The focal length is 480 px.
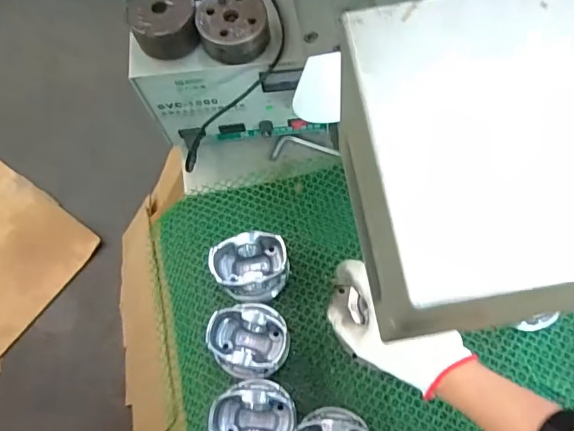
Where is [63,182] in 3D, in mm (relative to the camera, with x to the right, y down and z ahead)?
(-695, -93, 1559)

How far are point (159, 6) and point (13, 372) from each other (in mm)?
1168

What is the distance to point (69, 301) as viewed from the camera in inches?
52.87

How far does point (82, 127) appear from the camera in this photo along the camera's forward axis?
1551 millimetres

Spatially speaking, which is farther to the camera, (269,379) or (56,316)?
(56,316)

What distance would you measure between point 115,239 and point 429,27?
1.391 metres

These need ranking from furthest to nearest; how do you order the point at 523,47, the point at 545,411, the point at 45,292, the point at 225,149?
the point at 45,292 → the point at 225,149 → the point at 545,411 → the point at 523,47

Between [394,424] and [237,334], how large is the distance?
19.2 centimetres

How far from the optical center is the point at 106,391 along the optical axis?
4.322 ft

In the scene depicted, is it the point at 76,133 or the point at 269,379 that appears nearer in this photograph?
the point at 269,379

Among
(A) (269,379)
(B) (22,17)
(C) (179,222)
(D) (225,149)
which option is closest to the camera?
(A) (269,379)

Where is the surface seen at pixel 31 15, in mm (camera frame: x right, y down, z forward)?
(-998, -772, 2034)

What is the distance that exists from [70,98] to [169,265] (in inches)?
43.91

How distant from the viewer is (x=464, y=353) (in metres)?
0.421

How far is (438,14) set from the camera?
0.181 metres

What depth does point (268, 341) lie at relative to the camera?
51.3 centimetres

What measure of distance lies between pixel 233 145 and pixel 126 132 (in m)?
0.998

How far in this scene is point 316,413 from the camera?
476mm

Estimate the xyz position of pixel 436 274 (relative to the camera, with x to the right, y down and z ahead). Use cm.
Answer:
(4.7, 1.9, 14.7)

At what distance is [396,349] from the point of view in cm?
43.5

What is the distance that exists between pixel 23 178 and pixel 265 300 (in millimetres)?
1327

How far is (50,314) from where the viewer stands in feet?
4.379

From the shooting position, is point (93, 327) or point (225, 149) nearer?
point (225, 149)
